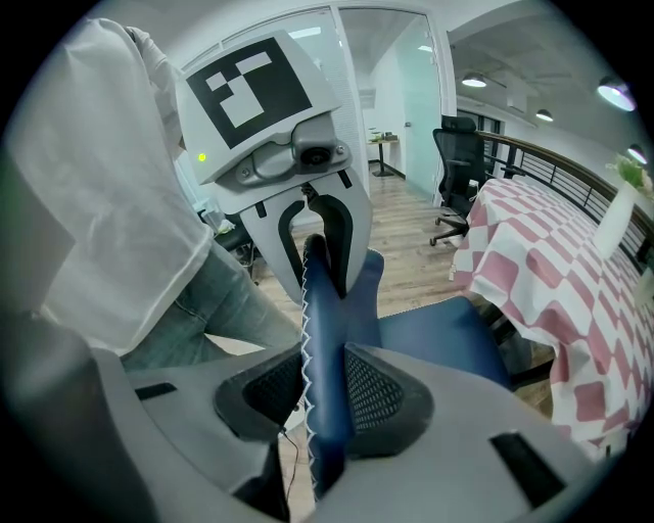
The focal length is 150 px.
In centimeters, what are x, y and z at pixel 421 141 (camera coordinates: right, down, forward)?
(125.6, -166.2, 152.2)

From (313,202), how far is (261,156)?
54 mm

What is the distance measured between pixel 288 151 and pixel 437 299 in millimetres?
1151

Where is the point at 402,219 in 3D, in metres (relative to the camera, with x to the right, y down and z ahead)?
(0.833, -0.525, 1.569)

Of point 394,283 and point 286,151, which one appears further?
point 394,283

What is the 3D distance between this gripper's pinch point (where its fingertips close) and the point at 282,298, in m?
1.202

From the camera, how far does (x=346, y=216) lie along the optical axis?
0.382 feet

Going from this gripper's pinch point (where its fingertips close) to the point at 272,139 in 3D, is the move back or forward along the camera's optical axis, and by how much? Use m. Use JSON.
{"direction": "back", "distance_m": 0.034}

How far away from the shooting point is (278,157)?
8.5cm

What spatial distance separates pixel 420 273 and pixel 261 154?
123.8 cm

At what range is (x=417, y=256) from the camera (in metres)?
1.171

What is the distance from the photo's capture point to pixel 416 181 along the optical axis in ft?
6.425

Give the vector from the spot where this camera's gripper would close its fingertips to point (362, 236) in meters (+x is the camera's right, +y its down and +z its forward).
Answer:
(0.036, -0.078, 0.016)

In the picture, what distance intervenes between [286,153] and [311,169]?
1.9 cm

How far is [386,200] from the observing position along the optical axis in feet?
6.281

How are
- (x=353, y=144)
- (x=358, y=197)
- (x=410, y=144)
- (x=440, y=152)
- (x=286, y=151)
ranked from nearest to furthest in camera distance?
(x=286, y=151), (x=358, y=197), (x=440, y=152), (x=353, y=144), (x=410, y=144)

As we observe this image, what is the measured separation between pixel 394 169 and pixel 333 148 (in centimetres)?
342.1

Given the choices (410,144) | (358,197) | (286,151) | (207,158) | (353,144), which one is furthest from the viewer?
(410,144)

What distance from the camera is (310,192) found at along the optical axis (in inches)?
4.55

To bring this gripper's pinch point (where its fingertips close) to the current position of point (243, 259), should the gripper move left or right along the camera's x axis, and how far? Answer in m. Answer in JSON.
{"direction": "left", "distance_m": 0.800}

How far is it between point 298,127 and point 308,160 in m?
0.021

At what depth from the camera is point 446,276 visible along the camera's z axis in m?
0.990

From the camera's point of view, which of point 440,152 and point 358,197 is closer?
point 358,197

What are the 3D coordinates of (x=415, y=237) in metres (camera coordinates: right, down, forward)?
(0.840, -0.276, 1.335)

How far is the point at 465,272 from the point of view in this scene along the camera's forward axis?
412 mm

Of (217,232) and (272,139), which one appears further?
(217,232)

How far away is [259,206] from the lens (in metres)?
0.103
